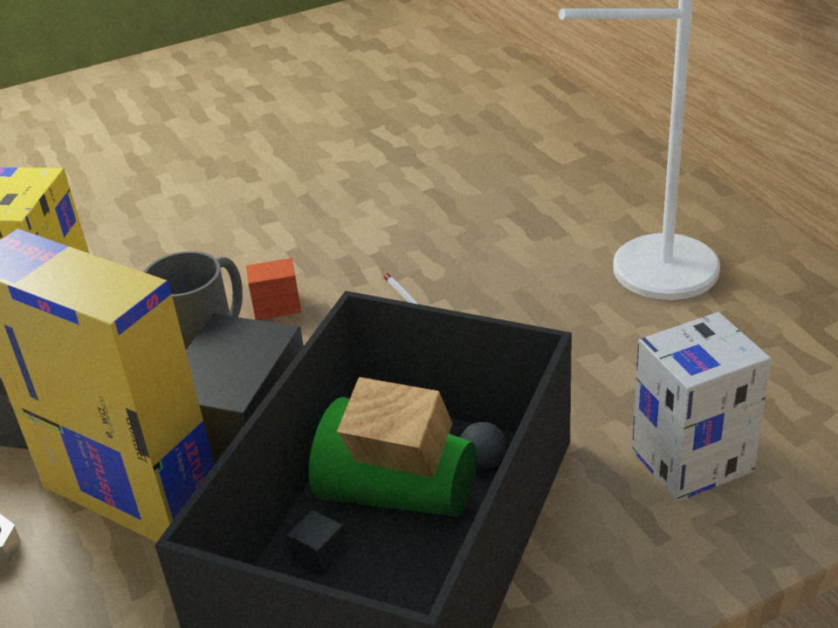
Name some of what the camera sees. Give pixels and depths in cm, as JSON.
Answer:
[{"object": "pencil", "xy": [399, 288], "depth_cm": 115.9}, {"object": "ball", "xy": [486, 444], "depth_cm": 92.3}]

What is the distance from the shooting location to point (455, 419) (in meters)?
1.000

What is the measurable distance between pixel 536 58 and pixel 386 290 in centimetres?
57.5

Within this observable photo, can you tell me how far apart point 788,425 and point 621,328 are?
0.191 m

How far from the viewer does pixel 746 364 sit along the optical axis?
0.851 metres

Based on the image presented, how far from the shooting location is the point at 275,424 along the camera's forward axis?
0.873m

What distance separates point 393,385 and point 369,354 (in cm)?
15.0

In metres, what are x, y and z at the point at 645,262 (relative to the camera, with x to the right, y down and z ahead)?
(0.231, -0.052, 1.151)

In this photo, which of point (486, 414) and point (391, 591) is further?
point (486, 414)

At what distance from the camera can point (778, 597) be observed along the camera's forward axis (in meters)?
0.830

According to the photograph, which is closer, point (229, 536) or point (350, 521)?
point (229, 536)

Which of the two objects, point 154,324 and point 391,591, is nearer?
point 154,324

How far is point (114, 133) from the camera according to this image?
59.02 inches

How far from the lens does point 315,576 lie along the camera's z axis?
34.23 inches

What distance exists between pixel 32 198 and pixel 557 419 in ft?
1.687

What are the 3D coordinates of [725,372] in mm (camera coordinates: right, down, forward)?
(230, 43, 845)

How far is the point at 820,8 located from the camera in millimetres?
1073

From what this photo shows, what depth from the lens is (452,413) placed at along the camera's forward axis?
99.7 centimetres
